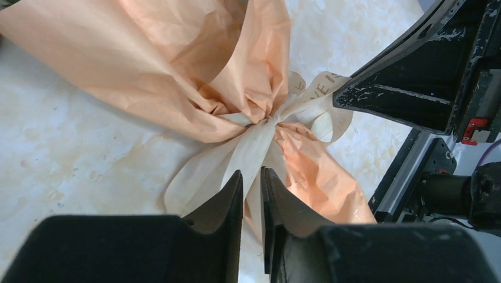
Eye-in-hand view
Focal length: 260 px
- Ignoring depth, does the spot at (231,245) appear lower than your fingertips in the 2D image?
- Yes.
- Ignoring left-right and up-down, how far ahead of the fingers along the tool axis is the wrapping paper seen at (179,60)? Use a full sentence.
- In the pointing direction, the distance still to close between the jaws and the wrapping paper seen at (179,60) is 9.4 centimeters.
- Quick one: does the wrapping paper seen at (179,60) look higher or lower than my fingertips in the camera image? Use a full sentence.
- In the camera image, the wrapping paper seen at (179,60) appears higher than the fingertips.
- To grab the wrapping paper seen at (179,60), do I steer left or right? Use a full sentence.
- In the photo, the wrapping paper seen at (179,60) is found to the left of the gripper.
